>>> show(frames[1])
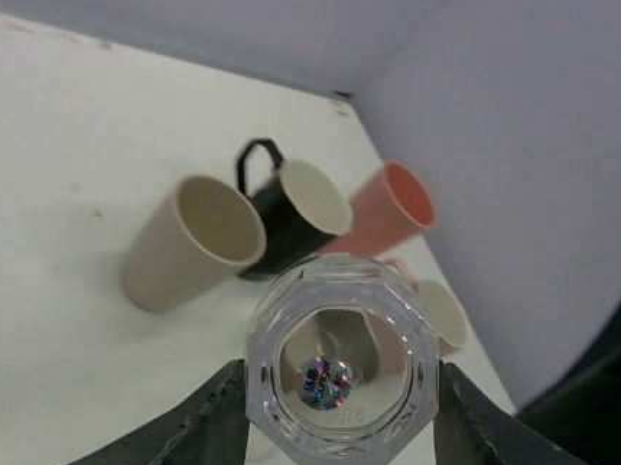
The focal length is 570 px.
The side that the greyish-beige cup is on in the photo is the left.
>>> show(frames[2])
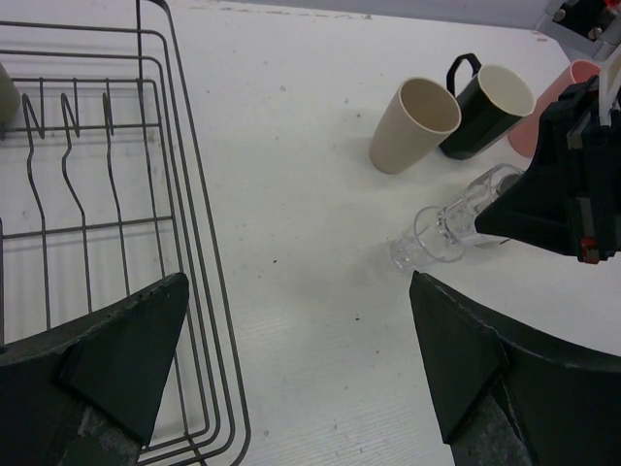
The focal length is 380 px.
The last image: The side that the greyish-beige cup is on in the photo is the right.
